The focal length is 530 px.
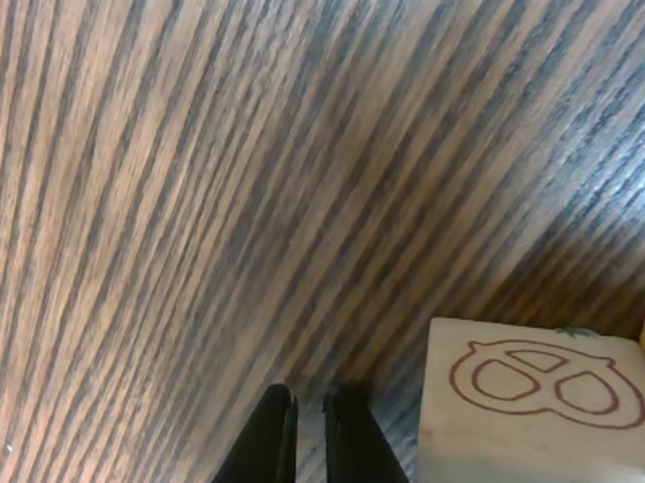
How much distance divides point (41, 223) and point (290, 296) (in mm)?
52

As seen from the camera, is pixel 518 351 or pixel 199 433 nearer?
pixel 518 351

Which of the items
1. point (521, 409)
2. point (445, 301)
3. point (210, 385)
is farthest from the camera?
point (210, 385)

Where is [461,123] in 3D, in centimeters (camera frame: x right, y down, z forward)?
(1.9, -1.7, 7.4)

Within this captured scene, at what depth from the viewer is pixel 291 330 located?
0.312 feet

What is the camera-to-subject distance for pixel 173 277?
97 mm

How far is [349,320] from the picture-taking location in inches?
3.59

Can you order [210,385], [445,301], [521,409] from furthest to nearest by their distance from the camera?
[210,385] → [445,301] → [521,409]

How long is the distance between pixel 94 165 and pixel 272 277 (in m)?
0.038

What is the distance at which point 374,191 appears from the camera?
0.265 feet

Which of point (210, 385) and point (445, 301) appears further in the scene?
point (210, 385)

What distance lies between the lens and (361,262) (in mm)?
86

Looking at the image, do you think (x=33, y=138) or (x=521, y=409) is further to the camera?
(x=33, y=138)

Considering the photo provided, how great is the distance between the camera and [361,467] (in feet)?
0.216

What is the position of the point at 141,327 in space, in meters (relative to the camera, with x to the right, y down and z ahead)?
(-0.036, 0.017, 0.104)

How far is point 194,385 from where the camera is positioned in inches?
4.20

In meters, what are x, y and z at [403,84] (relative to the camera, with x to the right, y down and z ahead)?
(0.011, -0.022, 0.074)

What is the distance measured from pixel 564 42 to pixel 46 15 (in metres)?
0.079

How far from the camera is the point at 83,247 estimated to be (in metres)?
0.100

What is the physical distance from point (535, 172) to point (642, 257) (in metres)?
0.019

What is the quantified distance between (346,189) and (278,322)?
2.9 cm

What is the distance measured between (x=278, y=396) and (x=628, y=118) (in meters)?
0.065

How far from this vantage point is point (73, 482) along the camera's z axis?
131 mm
